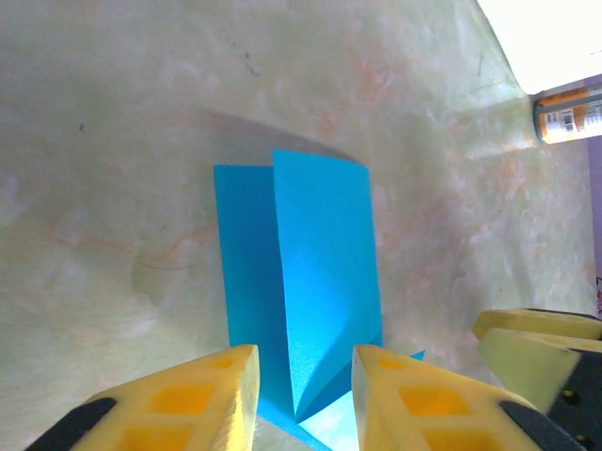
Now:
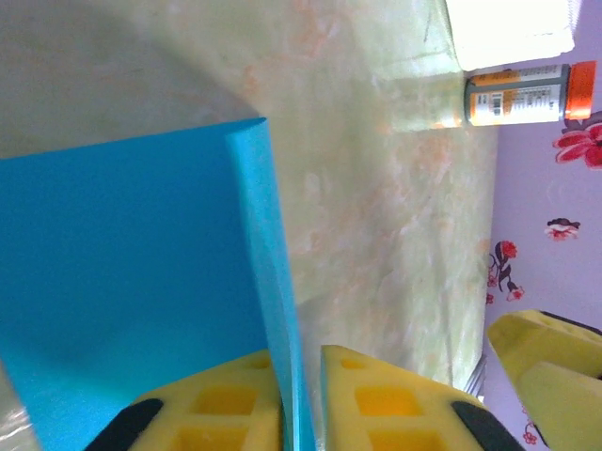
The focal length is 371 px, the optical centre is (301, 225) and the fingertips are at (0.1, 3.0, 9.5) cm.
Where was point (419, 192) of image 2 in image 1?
[489, 205]
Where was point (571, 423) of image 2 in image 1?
out of view
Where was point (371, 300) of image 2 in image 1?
[443, 297]
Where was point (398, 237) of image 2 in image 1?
[468, 244]
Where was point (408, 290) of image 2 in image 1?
[486, 296]
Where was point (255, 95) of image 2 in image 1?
[332, 132]
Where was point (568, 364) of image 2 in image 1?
out of view
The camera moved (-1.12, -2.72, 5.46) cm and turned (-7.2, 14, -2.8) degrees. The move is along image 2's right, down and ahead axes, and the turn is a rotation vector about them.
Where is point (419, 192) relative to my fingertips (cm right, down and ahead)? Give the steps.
Match in image 1: (489, 205)
Lens distortion: small
Without the rotation = (489, 205) rotated by (7.2, -14, 2.8) degrees = (389, 168)
Parallax in x = 389 - 419 = -30 px
Pixels from centre = 389 - 301 = 88 px
Depth = (focal length * move right - pixels from centre * move ahead) / parallax = (371 * (-1.12) - 88 * 5.46) / (-30) = (-415.52 - 480.48) / (-30) = -896 / (-30) = 29.9 cm
Right of the camera = (x - centre x) * depth / focal length = (419 - 301) * 29.9 / 371 = 9.5 cm
Down from the camera = (y - centre y) * depth / focal length = (192 - 225) * 29.9 / 371 = -2.7 cm
Offset = (right, down, depth) - fingertips = (9.5, -2.7, 29.9) - (0.1, 3.0, 9.5) = (9.4, -5.7, 20.4) cm
Between the fingers? no
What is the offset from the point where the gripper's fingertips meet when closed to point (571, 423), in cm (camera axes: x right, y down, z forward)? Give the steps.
Match in image 1: out of view, so can't triangulate
Depth by eye: about 13.2 cm
Right of the camera = (x - centre x) * depth / focal length = (571 - 301) * 13.2 / 371 = 9.6 cm
Down from the camera = (y - centre y) * depth / focal length = (423 - 225) * 13.2 / 371 = 7.0 cm
Offset = (right, down, depth) - fingertips = (9.6, 7.0, 13.2) - (0.1, 3.0, 9.5) = (9.5, 4.0, 3.7) cm
Between the fingers? no
